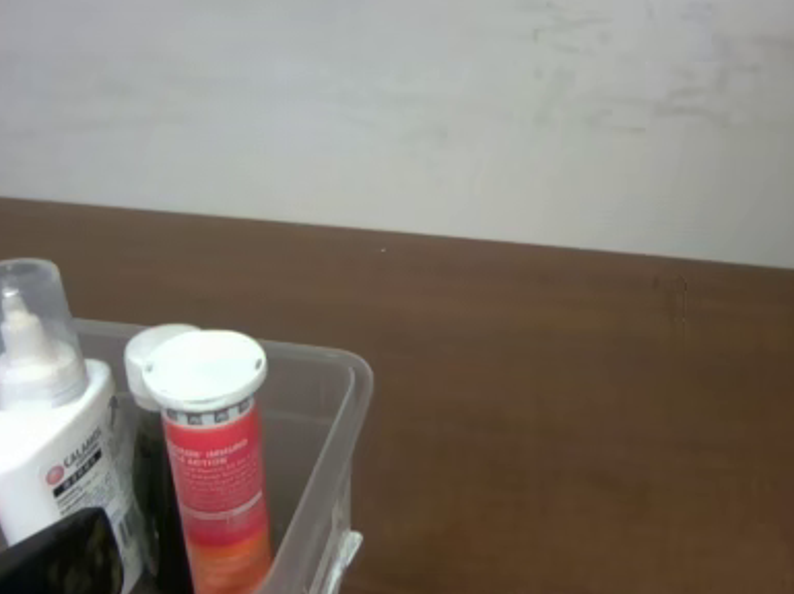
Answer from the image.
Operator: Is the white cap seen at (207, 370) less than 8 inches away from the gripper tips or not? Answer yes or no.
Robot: Yes
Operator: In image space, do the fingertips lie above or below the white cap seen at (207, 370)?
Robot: Below
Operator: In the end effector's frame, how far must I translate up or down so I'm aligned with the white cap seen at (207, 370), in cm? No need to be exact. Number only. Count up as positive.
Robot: -3
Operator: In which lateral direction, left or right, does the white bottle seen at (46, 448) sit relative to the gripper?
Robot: left
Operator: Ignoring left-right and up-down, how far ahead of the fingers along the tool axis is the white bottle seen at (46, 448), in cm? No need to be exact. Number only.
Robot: 11
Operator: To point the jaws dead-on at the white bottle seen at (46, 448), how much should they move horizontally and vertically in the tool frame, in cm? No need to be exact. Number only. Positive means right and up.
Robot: (-13, -7)
